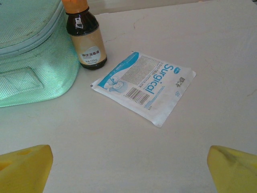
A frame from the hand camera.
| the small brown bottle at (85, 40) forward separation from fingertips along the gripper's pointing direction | 0.15 meters |
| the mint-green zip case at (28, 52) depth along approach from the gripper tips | 0.10 meters |
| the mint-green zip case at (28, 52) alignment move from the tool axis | left: 0.11 meters; up: 0.04 meters |
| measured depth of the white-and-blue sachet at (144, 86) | 0.21 meters |
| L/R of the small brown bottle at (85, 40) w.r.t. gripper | left |
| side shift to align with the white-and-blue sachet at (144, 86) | right: 0.02 meters |
